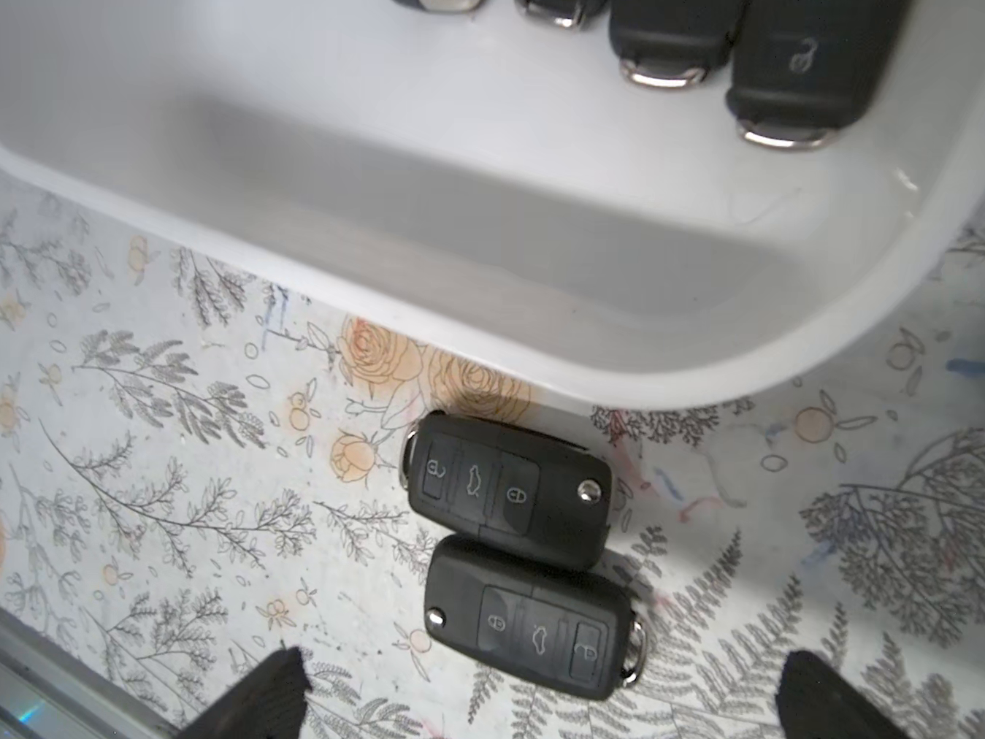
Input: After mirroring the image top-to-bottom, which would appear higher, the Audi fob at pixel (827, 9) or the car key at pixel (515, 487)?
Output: The car key.
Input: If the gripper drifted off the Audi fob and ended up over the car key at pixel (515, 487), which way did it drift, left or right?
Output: Left.
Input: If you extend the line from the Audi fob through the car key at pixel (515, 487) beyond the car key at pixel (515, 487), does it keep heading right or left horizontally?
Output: Left.
